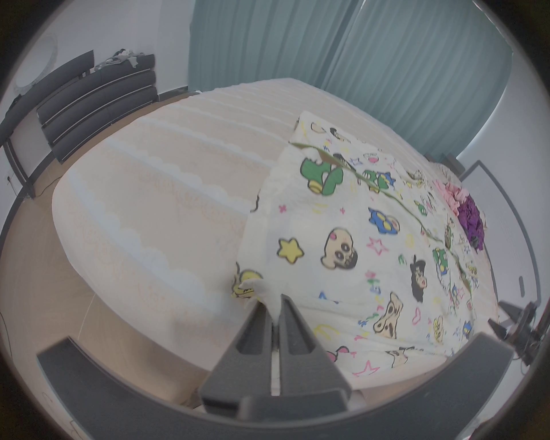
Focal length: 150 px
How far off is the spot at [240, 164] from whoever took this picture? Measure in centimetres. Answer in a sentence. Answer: Measured from the camera, the spot at [240, 164] is 16.3 centimetres away.
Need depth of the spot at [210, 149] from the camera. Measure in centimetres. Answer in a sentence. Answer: The spot at [210, 149] lies at roughly 16.6 centimetres from the camera.
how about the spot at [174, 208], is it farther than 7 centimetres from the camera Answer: Yep
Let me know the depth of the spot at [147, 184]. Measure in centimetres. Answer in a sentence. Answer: Looking through the camera, the spot at [147, 184] is about 11.4 centimetres away.
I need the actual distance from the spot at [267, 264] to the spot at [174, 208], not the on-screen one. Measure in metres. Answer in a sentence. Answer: Taking depth into account, the spot at [267, 264] and the spot at [174, 208] are 0.089 metres apart.
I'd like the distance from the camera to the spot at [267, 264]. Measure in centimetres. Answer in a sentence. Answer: The z-distance from the camera to the spot at [267, 264] is 10.4 centimetres.
